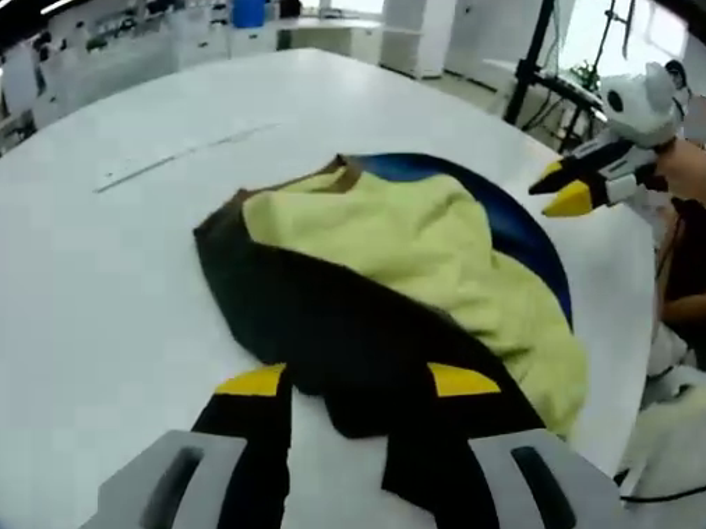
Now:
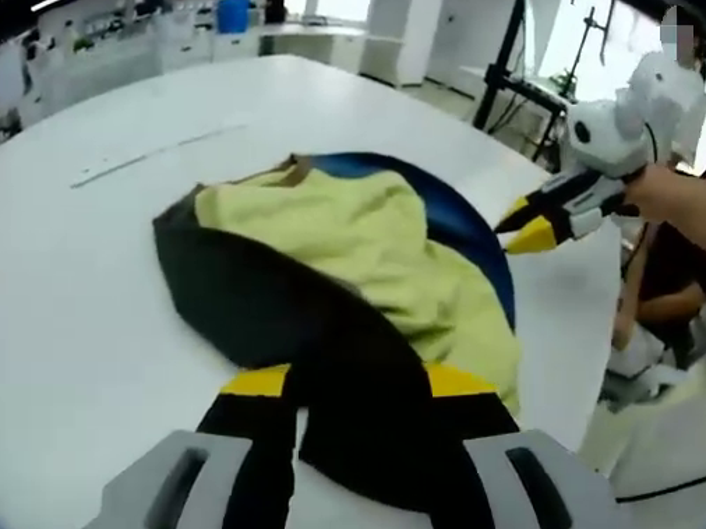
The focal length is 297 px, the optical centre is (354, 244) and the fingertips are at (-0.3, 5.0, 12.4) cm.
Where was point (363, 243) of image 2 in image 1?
[433, 257]
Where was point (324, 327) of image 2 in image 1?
[401, 347]
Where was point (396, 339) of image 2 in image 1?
[487, 360]
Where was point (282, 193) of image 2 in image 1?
[336, 200]
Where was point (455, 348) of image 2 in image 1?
[532, 362]
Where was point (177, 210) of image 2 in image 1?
[219, 217]
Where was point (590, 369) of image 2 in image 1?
[631, 373]
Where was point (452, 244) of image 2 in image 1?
[514, 254]
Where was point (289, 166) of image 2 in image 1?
[337, 169]
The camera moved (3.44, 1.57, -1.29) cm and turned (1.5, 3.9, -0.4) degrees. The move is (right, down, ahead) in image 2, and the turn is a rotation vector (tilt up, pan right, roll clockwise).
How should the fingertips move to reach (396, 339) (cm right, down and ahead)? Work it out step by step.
Same point in image 1: (487, 360)
Lens distortion: too large to triangulate
Depth ≈ 13.4 cm
Right of the camera ≈ 2.0 cm
Down from the camera ≈ 4.5 cm
From the fingertips = (right, down, depth) − fingertips = (2.0, 4.5, 13.4) − (-0.3, 5.0, 12.4) = (2.3, -0.5, 1.0) cm
Between the fingers? maybe
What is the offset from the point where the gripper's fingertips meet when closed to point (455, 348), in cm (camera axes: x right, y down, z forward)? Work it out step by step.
Same point in image 1: (532, 362)
Lens distortion: too large to triangulate
Depth ≈ 16.2 cm
Right of the camera ≈ 6.0 cm
Down from the camera ≈ 6.2 cm
From the fingertips = (right, down, depth) − fingertips = (6.0, 6.2, 16.2) − (-0.3, 5.0, 12.4) = (6.3, 1.2, 3.8) cm
Between the fingers? no
